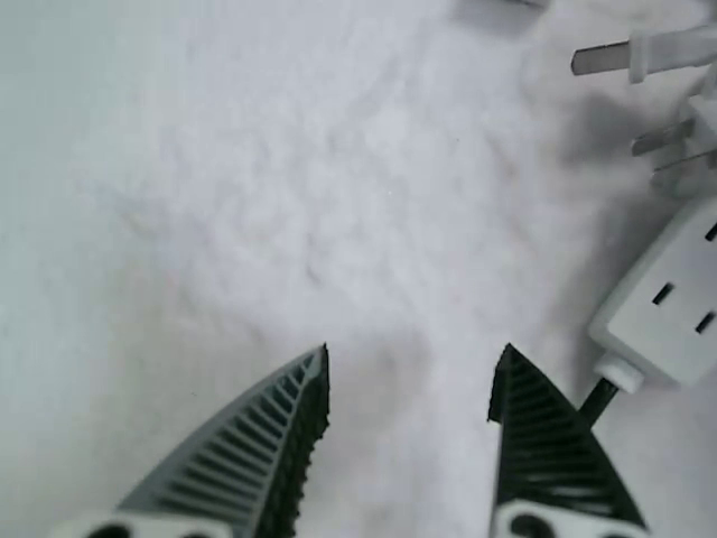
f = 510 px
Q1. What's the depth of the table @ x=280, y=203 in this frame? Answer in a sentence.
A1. The depth of the table @ x=280, y=203 is 6.7 inches.

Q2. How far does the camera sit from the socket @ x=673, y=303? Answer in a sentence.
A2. The depth at the socket @ x=673, y=303 is 4.9 inches.

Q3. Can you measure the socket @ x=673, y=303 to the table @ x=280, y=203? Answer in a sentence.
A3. The socket @ x=673, y=303 and the table @ x=280, y=203 are 4.5 inches apart.

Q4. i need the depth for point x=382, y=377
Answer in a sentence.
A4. Looking through the camera, point x=382, y=377 is about 6.0 inches away.

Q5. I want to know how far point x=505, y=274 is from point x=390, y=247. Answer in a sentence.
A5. As the crow flies, point x=505, y=274 to point x=390, y=247 is 1.4 inches.

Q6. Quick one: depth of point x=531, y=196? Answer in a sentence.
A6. Looking through the camera, point x=531, y=196 is about 6.0 inches away.

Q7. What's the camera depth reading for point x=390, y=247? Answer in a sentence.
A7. The photo places point x=390, y=247 at a depth of 6.2 inches.

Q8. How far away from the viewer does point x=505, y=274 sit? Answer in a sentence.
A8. Looking through the camera, point x=505, y=274 is about 5.9 inches away.

